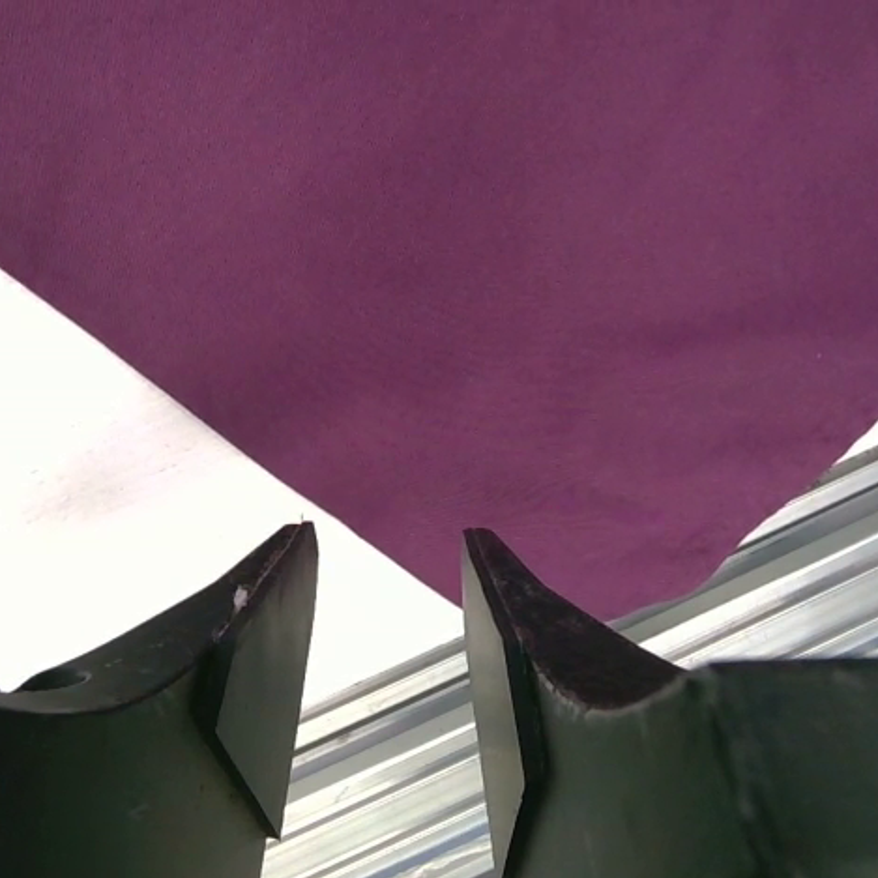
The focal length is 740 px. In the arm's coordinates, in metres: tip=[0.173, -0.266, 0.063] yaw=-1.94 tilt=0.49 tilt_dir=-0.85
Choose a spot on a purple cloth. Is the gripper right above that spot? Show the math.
Purple cloth: at (566, 276)
Where the gripper would land: (345, 434)
Error right in the picture ≈ 0.059 m
Error up in the picture ≈ 0.040 m
Picture right, in the arm's axes = (cos(yaw), sin(yaw)) = (cos(-1.94), sin(-1.94)) = (-0.361, -0.933)
Picture up, in the arm's axes = (-sin(yaw), cos(yaw)) = (0.933, -0.361)
Move = error right * picture right + error up * picture up = 0.059 * (-0.361, -0.933) + 0.040 * (0.933, -0.361) = (0.016, -0.069) m
New position = tip + move = (0.173, -0.266) + (0.016, -0.069) = (0.189, -0.335) m
Distance to move = sqrt(0.016^2 + (-0.069)^2) = 0.071 m
Lined up (within 0.02 m)? 0.071 >= 0.02, so no
